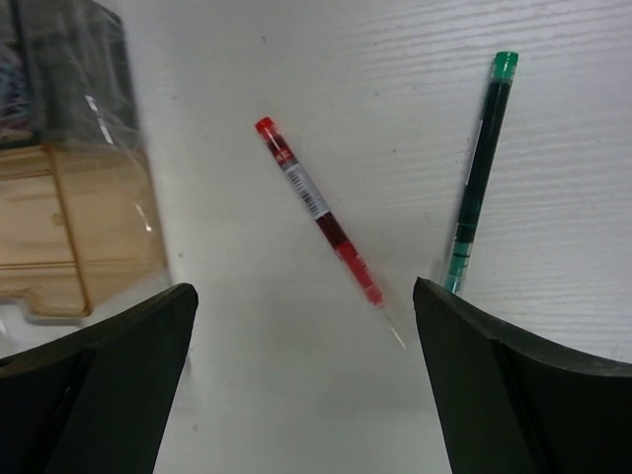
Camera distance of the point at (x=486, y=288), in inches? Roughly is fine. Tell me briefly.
The point at (x=486, y=288) is at a depth of 8 in.
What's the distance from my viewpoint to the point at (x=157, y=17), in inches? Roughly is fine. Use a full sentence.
The range from the camera to the point at (x=157, y=17) is 8 in.
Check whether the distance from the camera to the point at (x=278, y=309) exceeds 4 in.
yes
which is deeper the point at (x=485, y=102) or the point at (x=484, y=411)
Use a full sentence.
Out of the point at (x=485, y=102) and the point at (x=484, y=411), the one further from the camera is the point at (x=485, y=102).
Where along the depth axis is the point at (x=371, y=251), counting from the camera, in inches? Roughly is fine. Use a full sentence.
In camera coordinates, the point at (x=371, y=251) has a depth of 8 in.
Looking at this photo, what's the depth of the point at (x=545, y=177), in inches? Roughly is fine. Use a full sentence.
As far as I can tell, the point at (x=545, y=177) is 7 in from the camera.
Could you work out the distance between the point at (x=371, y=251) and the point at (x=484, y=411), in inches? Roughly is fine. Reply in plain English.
Straight-line distance, the point at (x=371, y=251) to the point at (x=484, y=411): 5 in.
